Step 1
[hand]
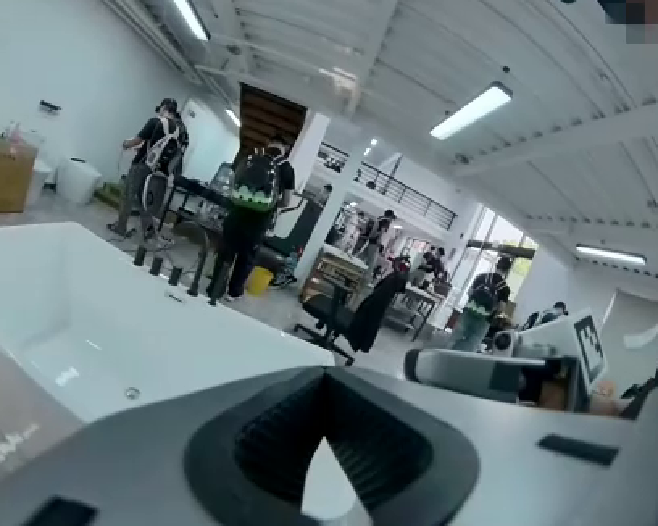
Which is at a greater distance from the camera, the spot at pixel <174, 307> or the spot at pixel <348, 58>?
spot at pixel <348, 58>
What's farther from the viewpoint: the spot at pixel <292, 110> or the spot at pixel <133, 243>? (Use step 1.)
spot at pixel <292, 110>
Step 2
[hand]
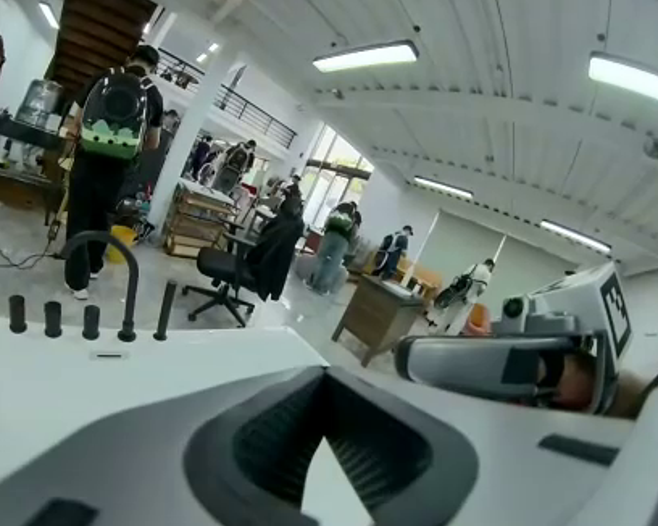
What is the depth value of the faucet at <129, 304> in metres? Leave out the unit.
0.51
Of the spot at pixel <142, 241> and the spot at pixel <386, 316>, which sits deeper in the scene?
spot at pixel <142, 241>
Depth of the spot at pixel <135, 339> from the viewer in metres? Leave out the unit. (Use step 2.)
0.53
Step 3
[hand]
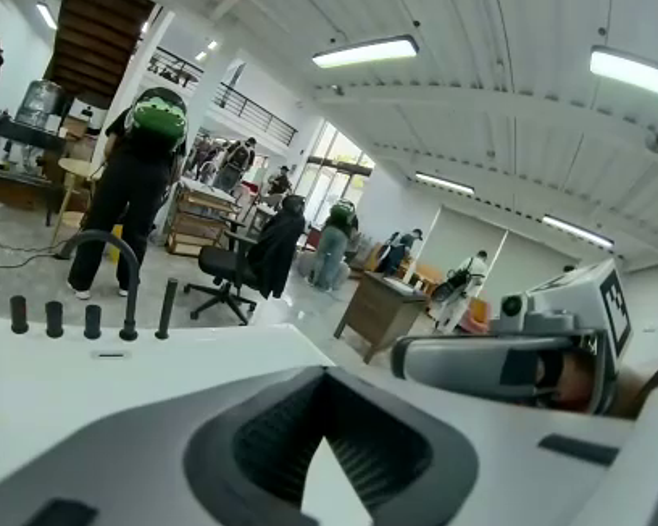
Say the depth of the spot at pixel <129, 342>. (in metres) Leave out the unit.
0.52
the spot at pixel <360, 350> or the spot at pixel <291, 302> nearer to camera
spot at pixel <360, 350>
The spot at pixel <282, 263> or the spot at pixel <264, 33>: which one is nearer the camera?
spot at pixel <282, 263>
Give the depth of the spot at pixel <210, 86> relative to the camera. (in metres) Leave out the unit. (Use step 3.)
2.21
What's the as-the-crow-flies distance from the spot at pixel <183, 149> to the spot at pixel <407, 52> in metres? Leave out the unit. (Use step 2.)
2.43
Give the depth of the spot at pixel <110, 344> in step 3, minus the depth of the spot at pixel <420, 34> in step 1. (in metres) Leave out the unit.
-0.91
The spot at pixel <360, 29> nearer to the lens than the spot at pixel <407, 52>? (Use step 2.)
No.
